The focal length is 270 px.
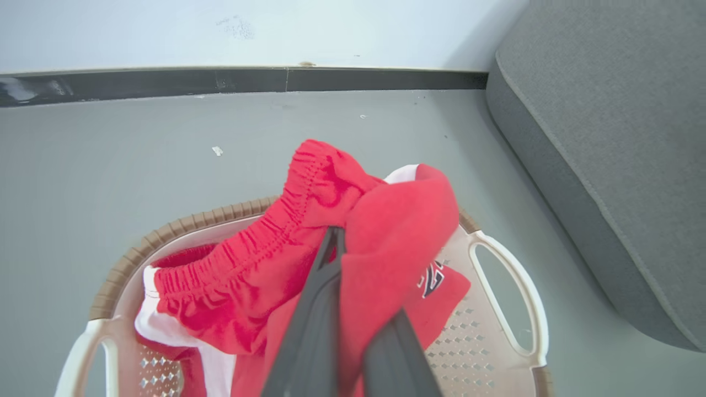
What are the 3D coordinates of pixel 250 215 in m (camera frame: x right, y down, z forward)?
(-0.077, 0.017, 0.202)

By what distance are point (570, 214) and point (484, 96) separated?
0.345m

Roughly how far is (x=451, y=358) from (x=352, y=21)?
17.45 inches

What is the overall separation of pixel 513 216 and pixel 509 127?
162 millimetres

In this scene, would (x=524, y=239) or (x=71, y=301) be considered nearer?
(x=71, y=301)

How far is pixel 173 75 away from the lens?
14.86 inches

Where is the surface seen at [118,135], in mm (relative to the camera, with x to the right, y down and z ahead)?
(-310, -76, 345)

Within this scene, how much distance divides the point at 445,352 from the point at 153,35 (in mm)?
496

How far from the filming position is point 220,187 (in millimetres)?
354

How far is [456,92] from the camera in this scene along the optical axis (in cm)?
61.2

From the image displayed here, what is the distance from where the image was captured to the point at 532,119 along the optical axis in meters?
0.430

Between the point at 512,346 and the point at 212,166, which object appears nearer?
the point at 512,346

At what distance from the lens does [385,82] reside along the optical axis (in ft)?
1.734

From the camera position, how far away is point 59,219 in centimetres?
28.1

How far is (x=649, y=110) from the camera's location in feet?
0.977

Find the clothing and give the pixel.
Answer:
[397, 220]

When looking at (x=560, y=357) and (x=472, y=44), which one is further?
(x=472, y=44)

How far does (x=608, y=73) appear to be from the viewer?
328 millimetres
